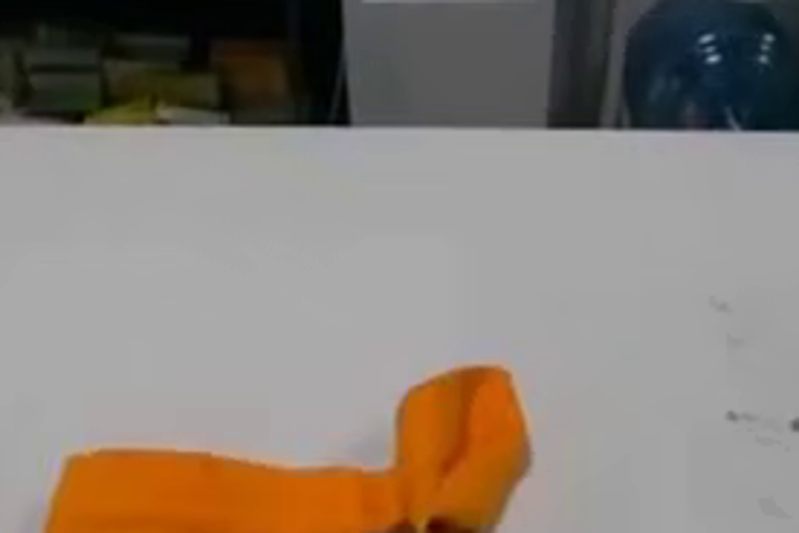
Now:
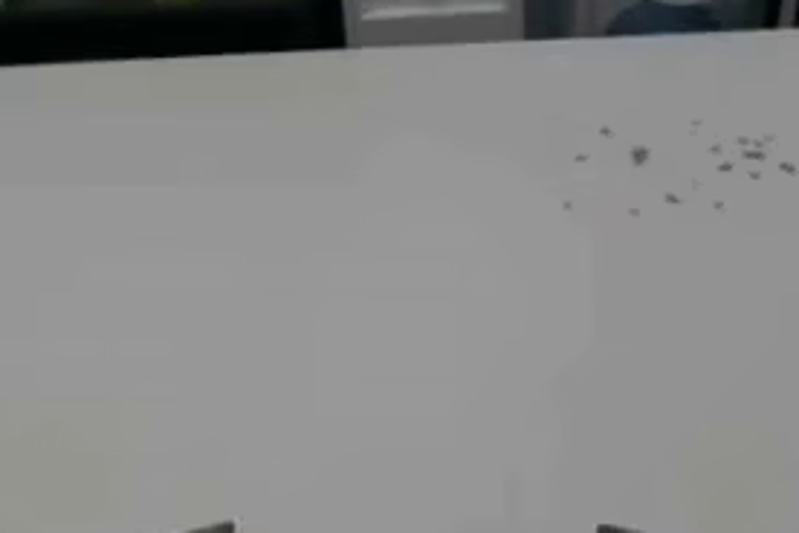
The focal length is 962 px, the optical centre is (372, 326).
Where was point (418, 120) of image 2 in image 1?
[474, 304]
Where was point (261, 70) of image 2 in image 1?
[205, 168]
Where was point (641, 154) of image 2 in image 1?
out of view
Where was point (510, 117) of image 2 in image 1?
[644, 310]
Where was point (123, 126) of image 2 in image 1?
out of view
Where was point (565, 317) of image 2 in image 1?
out of view
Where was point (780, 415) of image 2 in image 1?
out of view
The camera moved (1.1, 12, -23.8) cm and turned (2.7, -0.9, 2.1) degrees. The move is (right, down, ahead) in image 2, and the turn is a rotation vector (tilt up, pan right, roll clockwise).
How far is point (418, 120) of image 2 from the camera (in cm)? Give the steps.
In image 1: (474, 304)
Lens distortion: small
With the camera's turn undone = (474, 304) rotated by (-2.7, 0.9, -2.1) degrees = (489, 345)
Disparity in y = 345 - 120 = 225 px
Pixels from centre = 345 - 326 = 19 px
Depth = (focal length * move down - pixels from centre * move ahead) / disparity = (962 * 12 - 19 * (-23.8)) / 225 = (11544 - (-452.2)) / 225 = 11996.2 / 225 = 53.3 cm
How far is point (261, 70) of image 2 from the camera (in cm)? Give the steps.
In image 1: (205, 168)
Lens distortion: small
With the camera's turn undone = (205, 168) rotated by (-2.7, 0.9, -2.1) degrees = (217, 220)
Disparity in y = 220 - 70 = 150 px
Pixels from centre = 220 - 326 = -106 px
Depth = (focal length * move down - pixels from centre * move ahead) / disparity = (962 * 12 - (-106) * (-23.8)) / 150 = (11544 - 2522.8) / 150 = 9021.2 / 150 = 60.1 cm
